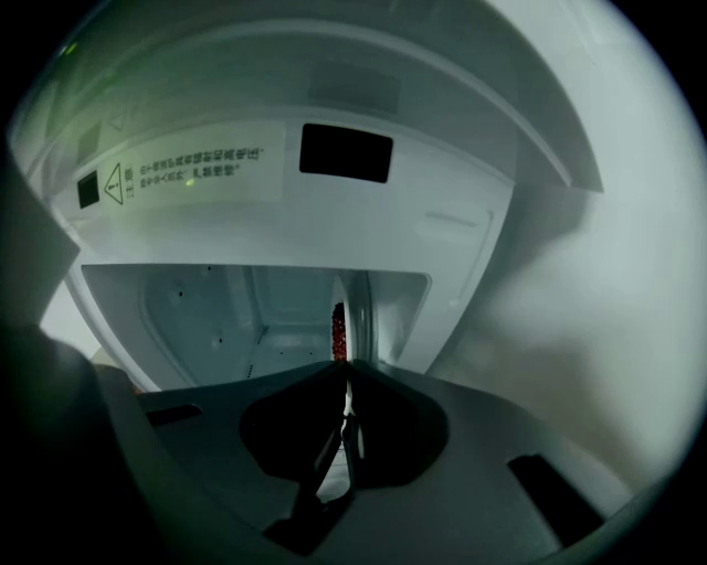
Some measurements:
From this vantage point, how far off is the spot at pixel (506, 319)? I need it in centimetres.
6.1 centimetres
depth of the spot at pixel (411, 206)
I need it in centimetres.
4.5 centimetres
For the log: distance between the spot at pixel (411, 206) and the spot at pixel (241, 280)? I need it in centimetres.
32.2 centimetres
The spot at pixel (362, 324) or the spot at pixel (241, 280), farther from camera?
the spot at pixel (241, 280)
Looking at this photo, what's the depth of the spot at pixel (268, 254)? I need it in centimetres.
4.6 centimetres
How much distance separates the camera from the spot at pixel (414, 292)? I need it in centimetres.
8.6 centimetres
